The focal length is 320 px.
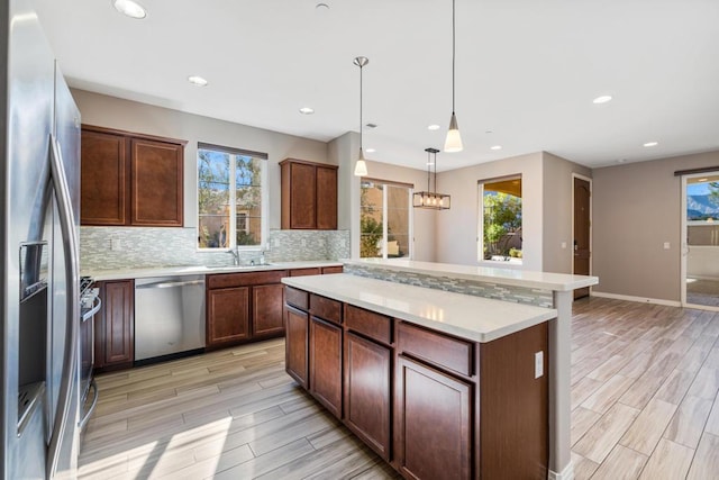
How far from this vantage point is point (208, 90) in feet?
11.0

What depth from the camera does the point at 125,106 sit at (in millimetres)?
3539

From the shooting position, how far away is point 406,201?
7.03m

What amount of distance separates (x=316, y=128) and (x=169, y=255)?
8.11 ft

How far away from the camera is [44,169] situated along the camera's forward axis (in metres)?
0.90

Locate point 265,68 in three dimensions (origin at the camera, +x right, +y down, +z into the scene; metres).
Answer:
(-0.84, -1.54, 2.90)

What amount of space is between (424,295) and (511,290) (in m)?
0.53

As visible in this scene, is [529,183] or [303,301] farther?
[529,183]

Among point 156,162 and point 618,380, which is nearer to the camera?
point 618,380

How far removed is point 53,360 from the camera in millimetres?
991

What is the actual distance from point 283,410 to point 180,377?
1.22 m

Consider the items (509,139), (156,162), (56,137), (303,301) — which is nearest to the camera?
(56,137)

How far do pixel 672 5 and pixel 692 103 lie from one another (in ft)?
7.34

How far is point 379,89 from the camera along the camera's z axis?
10.8 feet

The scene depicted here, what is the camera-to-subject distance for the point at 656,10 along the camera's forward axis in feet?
6.98

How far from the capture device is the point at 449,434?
1.43 metres

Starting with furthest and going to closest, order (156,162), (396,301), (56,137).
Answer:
(156,162) → (396,301) → (56,137)

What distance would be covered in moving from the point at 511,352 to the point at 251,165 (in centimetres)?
404

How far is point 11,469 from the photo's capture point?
697mm

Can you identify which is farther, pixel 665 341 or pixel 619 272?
pixel 619 272

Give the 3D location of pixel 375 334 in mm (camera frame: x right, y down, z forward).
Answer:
(93, 540, 1849)

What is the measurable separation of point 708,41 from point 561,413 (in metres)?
2.99

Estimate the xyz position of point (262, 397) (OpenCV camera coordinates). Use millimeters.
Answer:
(-788, 1276, 2621)
